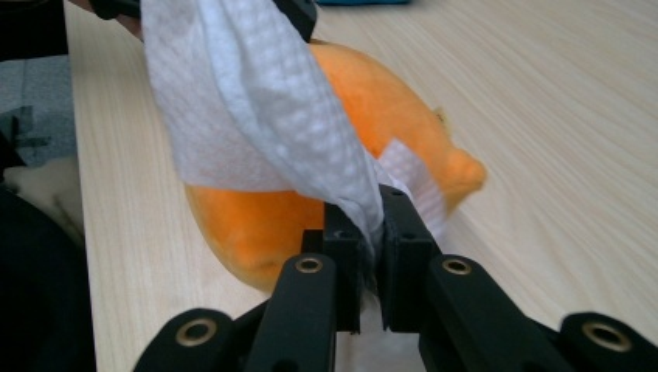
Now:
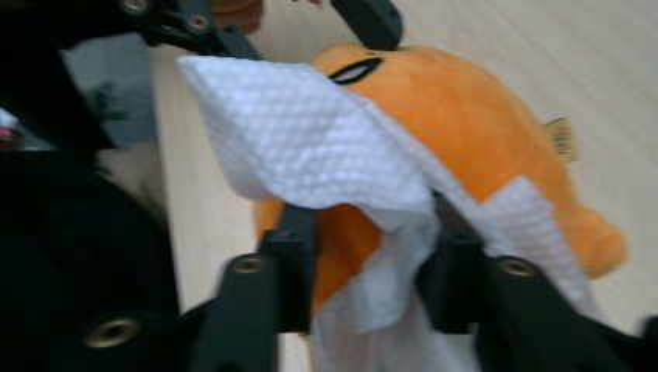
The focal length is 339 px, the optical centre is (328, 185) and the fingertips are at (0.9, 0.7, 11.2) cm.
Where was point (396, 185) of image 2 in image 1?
[267, 137]
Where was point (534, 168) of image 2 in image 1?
[404, 132]
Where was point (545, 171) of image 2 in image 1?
[409, 132]
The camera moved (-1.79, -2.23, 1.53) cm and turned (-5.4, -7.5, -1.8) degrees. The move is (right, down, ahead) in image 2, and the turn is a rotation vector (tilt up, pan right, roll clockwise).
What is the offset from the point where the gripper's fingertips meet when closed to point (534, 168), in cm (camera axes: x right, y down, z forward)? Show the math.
Match in image 1: (404, 132)
Lens distortion: small
Corrected for the turn = (404, 132) rotated by (5.4, 7.5, 1.8) degrees = (457, 99)
Shift in x = 457 - 534 = -77 px
Pixels from centre = 457 - 328 = 129 px
Depth = (focal length × move right - pixels from centre × move ahead) / shift = (339 × (-1.79) - 129 × 1.53) / (-77) = (-606.81 - 197.37) / (-77) = -804.18 / (-77) = 10.4 cm
Right of the camera = (x - centre x) × depth / focal length = (534 - 328) × 10.4 / 339 = 6.3 cm
Down from the camera = (y - centre y) × depth / focal length = (168 - 185) × 10.4 / 339 = -0.5 cm
Offset = (right, down, depth) - fingertips = (6.3, -0.5, 10.4) - (0.9, 0.7, 11.2) = (5.4, -1.2, -0.8) cm
Between the fingers? no
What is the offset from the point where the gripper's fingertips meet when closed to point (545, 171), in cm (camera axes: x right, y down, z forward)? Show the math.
Match in image 1: (409, 132)
Lens distortion: small
Corrected for the turn = (409, 132) rotated by (5.4, 7.5, 1.8) degrees = (462, 99)
Shift in x = 462 - 545 = -83 px
Pixels from centre = 462 - 328 = 134 px
Depth = (focal length × move right - pixels from centre × move ahead) / shift = (339 × (-1.79) - 134 × 1.53) / (-83) = (-606.81 - 205.02) / (-83) = -811.83 / (-83) = 9.8 cm
Right of the camera = (x - centre x) × depth / focal length = (545 - 328) × 9.8 / 339 = 6.3 cm
Down from the camera = (y - centre y) × depth / focal length = (171 - 185) × 9.8 / 339 = -0.4 cm
Offset = (right, down, depth) - fingertips = (6.3, -0.4, 9.8) - (0.9, 0.7, 11.2) = (5.4, -1.1, -1.4) cm
Between the fingers? no
